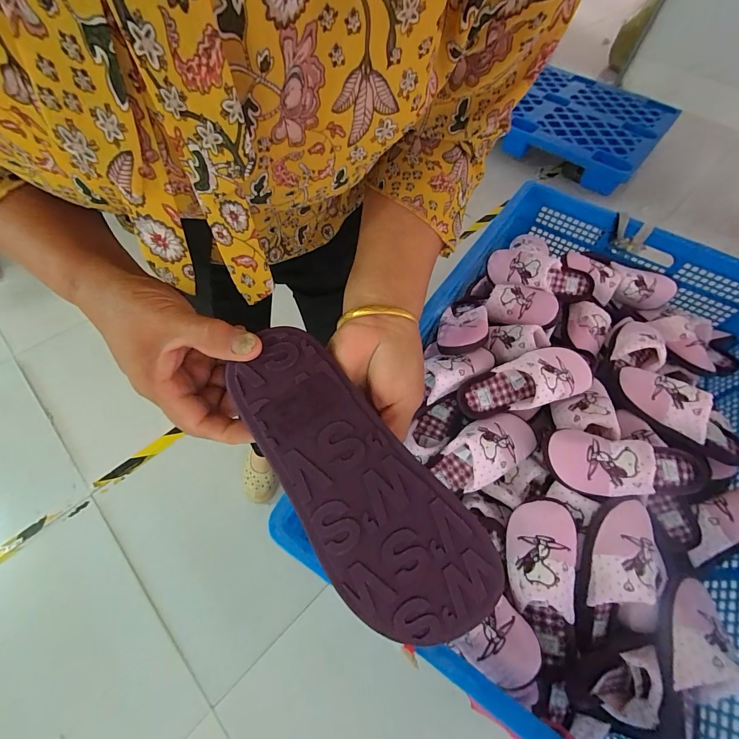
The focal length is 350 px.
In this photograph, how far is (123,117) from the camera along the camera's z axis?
14.9 cm

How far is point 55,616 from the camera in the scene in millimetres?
784

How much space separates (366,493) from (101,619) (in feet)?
3.17

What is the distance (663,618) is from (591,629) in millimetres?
119

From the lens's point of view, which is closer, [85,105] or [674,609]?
[85,105]

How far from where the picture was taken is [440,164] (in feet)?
0.91

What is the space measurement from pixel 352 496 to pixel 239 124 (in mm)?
212

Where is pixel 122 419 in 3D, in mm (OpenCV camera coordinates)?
(-715, 144, 998)

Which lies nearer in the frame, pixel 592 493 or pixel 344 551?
pixel 344 551

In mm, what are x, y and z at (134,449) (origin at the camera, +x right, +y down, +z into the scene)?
(-670, 228, 983)

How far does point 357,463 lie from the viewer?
0.23m

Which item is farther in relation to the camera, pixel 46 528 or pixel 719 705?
pixel 46 528

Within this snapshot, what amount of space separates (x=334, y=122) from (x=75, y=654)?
1.14 meters

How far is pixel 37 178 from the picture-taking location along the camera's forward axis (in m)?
0.21

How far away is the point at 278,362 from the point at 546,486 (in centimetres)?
59.2

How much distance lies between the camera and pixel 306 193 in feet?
0.77

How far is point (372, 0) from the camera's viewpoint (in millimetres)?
141

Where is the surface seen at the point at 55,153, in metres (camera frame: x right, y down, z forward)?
(-0.170, -0.117, 0.186)

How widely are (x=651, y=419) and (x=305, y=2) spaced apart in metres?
0.78

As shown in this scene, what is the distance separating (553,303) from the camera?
748 millimetres

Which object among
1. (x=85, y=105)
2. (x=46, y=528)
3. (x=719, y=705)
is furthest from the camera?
(x=46, y=528)

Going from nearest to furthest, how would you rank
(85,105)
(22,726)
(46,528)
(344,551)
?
(85,105), (344,551), (22,726), (46,528)

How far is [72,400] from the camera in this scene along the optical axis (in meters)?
0.99
